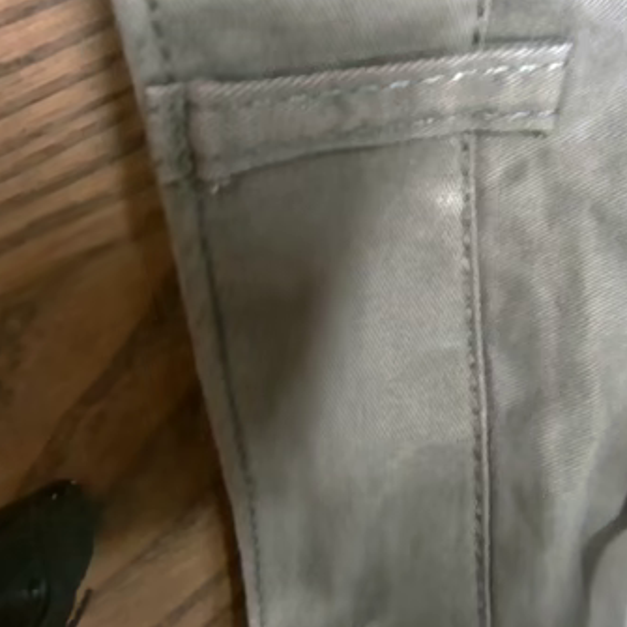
Input: From the jaws, how far left or right is the grey cloth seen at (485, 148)?
Output: 1.8 cm right
Input: If I'm looking through this camera, how far away is the grey cloth?
Output: 10.0 cm
Input: How far is the grey cloth from the tool's pointing line, up or down, in the wrist camera image?
Output: 5.0 cm up
